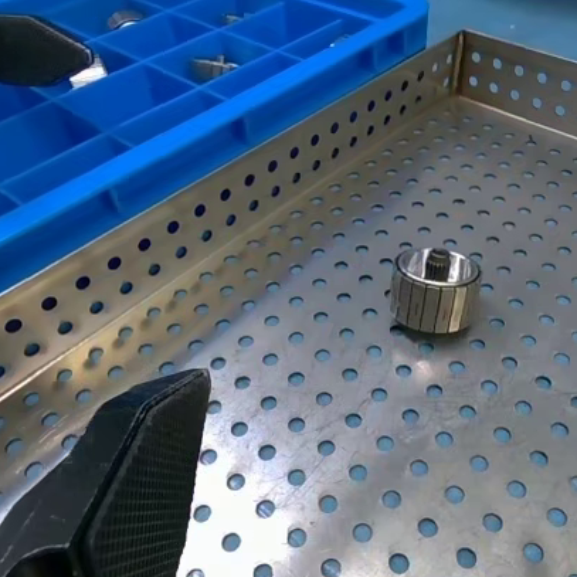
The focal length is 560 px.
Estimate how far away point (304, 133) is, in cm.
28.0
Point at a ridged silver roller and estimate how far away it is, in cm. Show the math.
Pixel: (434, 279)
Edge pixels: (391, 286), (478, 294)
Size in the image = √((478 − 391)² + (294 − 286)²) = 87 px
True size ≈ 3.5 cm
Distance from the camera = focal length × true size / size in the image = 560 × 3.5 / 87 = 22.5 cm
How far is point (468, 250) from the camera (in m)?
0.270
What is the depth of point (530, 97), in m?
0.332
